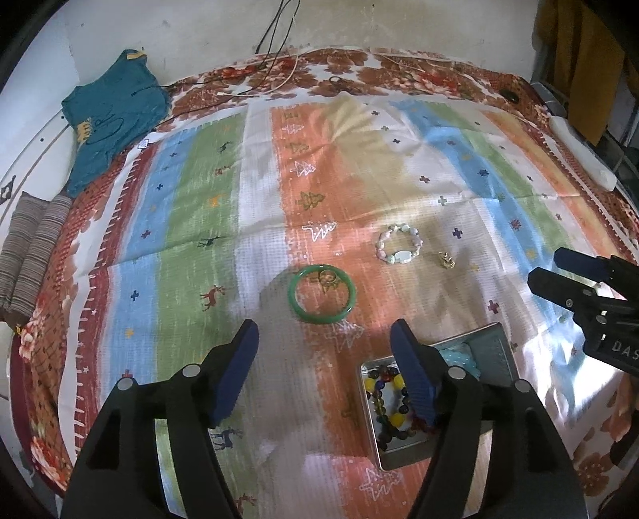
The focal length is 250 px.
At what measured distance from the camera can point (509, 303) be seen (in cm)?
25.2

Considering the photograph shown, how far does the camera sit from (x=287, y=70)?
0.620m

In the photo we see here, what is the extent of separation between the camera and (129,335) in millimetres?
235

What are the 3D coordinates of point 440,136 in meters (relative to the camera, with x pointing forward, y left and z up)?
(0.444, -0.256, 0.278)

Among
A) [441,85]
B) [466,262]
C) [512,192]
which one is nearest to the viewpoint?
[466,262]

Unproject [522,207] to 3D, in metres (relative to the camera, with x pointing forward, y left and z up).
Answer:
(0.344, -0.378, 0.106)

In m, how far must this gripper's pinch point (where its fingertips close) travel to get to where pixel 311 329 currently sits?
0.122

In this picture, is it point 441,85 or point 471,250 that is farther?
point 441,85

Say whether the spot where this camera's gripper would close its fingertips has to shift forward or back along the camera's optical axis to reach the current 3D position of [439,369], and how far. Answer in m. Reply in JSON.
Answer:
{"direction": "back", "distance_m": 0.053}

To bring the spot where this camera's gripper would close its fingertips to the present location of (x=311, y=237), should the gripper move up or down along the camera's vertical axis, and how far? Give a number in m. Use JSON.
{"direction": "up", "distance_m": 0.067}

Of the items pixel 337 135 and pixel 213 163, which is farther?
pixel 337 135

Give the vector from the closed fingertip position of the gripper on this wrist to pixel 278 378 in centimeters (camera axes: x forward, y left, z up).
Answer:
(8.7, 4.4, -7.7)

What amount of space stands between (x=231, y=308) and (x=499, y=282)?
0.342 m

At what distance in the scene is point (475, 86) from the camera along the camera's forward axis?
0.623m

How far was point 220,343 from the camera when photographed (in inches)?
9.35

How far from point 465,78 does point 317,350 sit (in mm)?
1063

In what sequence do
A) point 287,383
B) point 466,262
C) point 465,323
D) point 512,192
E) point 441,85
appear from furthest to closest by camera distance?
point 441,85 > point 512,192 > point 466,262 > point 465,323 > point 287,383

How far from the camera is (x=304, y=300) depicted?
0.873ft

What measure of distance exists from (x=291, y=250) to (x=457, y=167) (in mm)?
346

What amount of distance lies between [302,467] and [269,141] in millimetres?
502

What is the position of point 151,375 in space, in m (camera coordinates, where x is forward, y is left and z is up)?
(0.211, 0.201, -0.130)

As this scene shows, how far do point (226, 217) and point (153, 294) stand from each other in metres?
0.150

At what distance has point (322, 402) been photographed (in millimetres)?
207

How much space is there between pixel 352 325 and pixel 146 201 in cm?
41.9

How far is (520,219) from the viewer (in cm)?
32.8

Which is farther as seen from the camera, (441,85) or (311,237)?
(441,85)

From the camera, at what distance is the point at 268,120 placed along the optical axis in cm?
46.9
